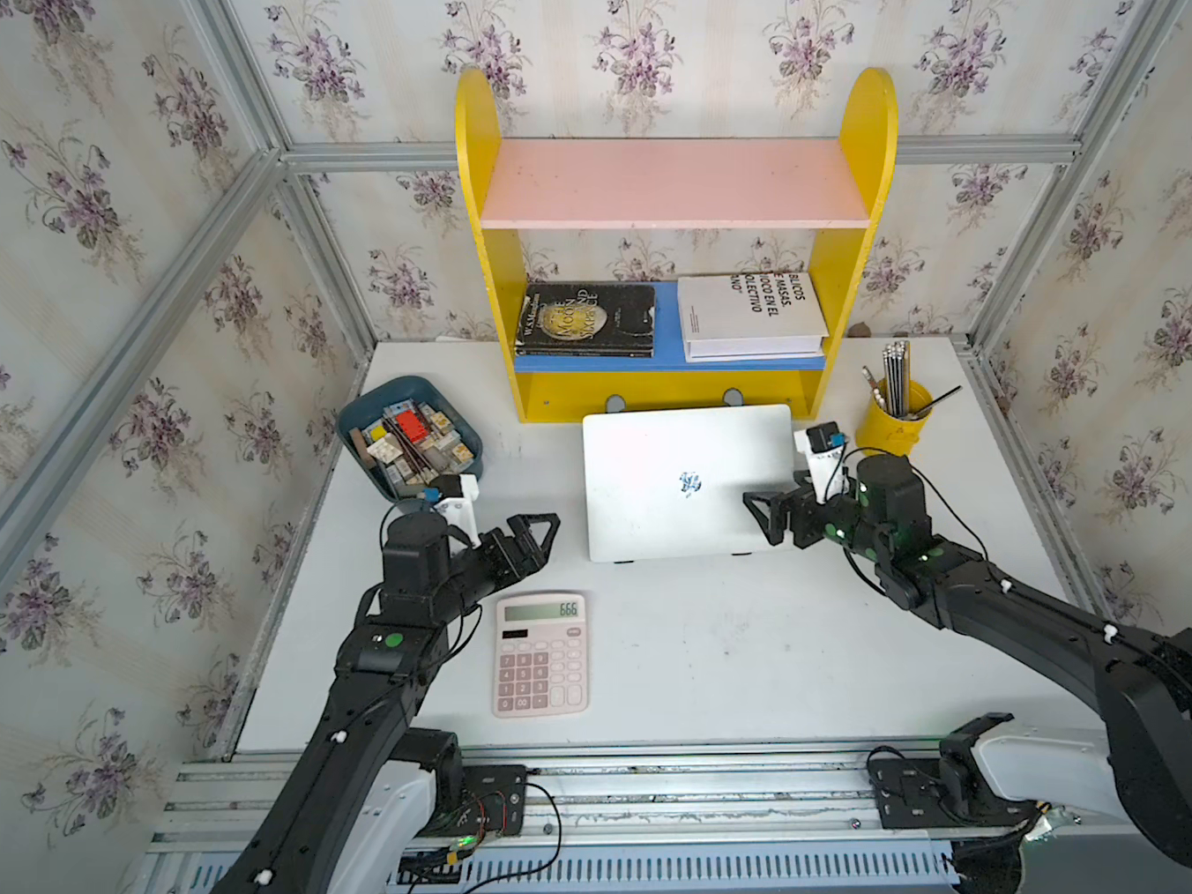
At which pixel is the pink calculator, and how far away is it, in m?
(540, 641), 0.844 m
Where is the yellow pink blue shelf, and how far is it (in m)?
(518, 185), 0.855 m
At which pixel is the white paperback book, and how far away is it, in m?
(719, 317), 1.011 m
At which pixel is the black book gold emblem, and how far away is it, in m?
(556, 319), 1.042 m
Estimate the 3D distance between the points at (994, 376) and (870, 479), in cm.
72.0
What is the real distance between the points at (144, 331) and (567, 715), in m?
0.648
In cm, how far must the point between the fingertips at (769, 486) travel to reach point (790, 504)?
9.5
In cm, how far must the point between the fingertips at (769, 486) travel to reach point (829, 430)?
14.2
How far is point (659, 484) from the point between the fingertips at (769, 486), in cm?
15.7
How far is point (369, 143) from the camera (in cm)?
97.6
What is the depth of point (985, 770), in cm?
63.1
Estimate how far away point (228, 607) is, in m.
0.869
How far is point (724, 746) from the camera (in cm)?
80.5
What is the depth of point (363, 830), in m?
0.552
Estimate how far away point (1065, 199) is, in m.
1.016
